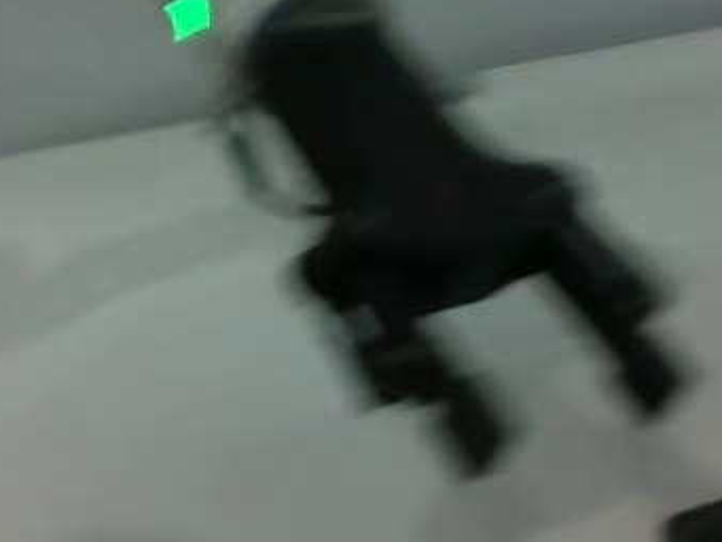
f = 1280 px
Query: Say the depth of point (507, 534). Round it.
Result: 41 cm
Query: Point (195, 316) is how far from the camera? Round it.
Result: 55 cm
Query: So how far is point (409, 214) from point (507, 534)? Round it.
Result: 13 cm
